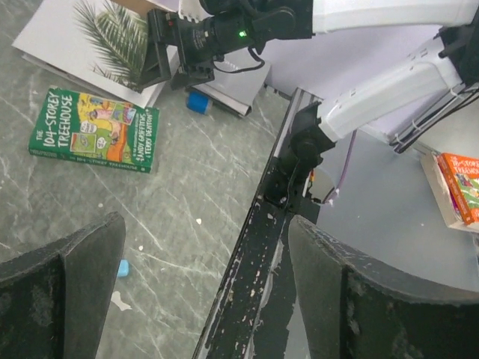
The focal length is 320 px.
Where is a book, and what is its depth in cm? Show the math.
Location: (93, 130)
Opposite edges: (37, 119), (155, 139)
Span in the image = sqrt((155 - 37)^2 + (139 - 119)^2) = 120 px
Real span: about 19.6 cm
Distance from the camera = focal length * real span / span in the image = 320 * 19.6 / 120 = 52.3 cm
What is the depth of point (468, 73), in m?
0.399
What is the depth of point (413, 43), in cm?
67.5
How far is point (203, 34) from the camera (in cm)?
47.3
